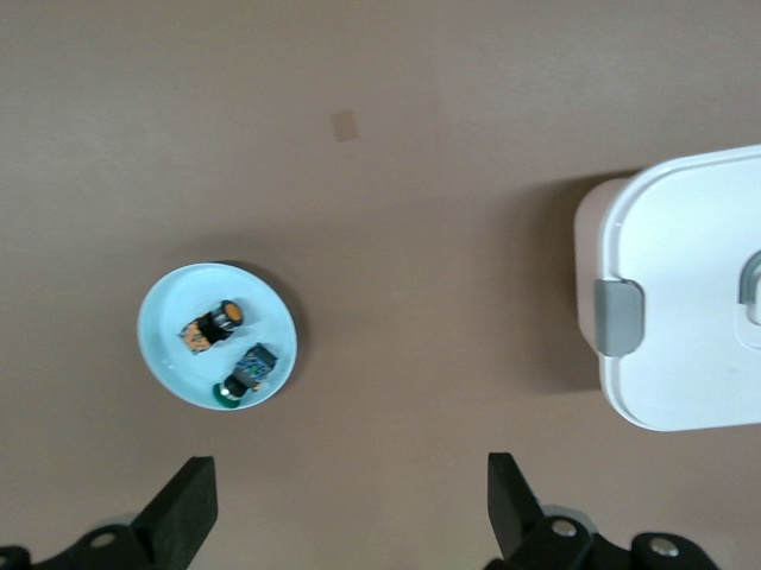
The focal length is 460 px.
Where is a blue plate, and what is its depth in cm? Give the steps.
Position in the image: (186, 293)
Opposite edges: (138, 337), (296, 337)
Apparent size = 296 - 138 = 158 px
Actual size: about 19.0 cm
Distance from the camera = focal length * actual size / apparent size = 460 * 19.0 / 158 = 55.3 cm
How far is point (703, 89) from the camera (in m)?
0.465
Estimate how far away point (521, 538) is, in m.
0.112
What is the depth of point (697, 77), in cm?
46.2
